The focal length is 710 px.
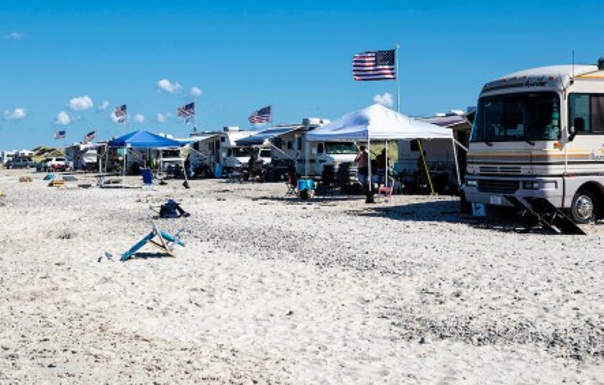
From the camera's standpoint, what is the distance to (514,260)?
434 inches

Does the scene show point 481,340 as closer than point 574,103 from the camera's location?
Yes

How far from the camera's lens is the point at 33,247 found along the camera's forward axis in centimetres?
1346

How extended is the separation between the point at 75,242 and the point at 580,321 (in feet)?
31.9

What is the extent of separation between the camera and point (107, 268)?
10855mm

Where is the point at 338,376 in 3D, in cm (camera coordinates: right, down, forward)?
(29, 150, 593)

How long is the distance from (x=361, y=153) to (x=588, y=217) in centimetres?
1066

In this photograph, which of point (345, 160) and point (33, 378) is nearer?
point (33, 378)

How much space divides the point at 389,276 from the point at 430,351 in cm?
334

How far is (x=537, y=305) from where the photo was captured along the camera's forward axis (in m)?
8.12

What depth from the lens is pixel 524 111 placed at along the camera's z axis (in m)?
15.0

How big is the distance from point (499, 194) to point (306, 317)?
28.9 ft

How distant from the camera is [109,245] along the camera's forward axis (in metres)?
13.2

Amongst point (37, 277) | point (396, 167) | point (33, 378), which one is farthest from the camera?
point (396, 167)

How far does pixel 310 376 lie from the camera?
5948 millimetres

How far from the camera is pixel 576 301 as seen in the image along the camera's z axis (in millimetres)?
8272

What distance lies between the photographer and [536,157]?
14695 mm

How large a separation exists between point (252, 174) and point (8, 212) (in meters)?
15.2

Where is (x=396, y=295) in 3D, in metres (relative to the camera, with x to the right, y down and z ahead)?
(1.12, 1.24, 8.80)

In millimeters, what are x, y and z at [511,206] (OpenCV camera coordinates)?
(4347, 280, 15269)

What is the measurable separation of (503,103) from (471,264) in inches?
228

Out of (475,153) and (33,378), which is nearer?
(33,378)

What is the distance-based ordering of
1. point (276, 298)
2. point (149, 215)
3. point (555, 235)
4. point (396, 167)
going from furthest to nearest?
point (396, 167) > point (149, 215) > point (555, 235) > point (276, 298)
